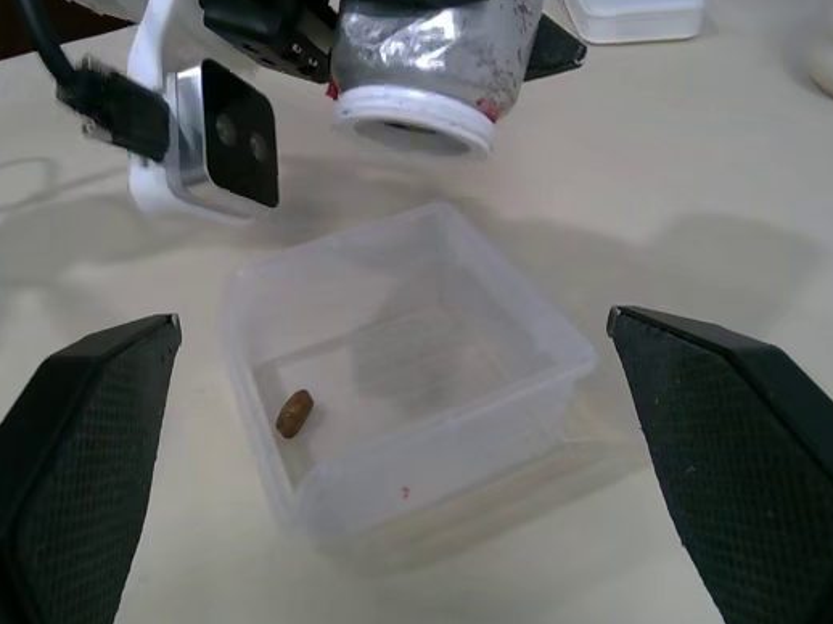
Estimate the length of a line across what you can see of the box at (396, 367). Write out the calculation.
Actual size ≈ 12.1 cm
Edge pixels: (244, 420), (557, 312)
Size in the image = √((557 - 244)² + (420 - 312)²) = 331 px
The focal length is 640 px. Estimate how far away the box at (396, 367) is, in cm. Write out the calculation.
Depth = focal length · actual size / size in the image = 640 · 12.1 / 331 = 23.4 cm
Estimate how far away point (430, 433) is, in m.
0.203
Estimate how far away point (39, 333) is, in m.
0.319
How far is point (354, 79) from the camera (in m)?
0.150
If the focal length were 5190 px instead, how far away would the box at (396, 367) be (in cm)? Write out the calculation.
Depth = focal length · actual size / size in the image = 5190 · 12.1 / 331 = 189.7 cm
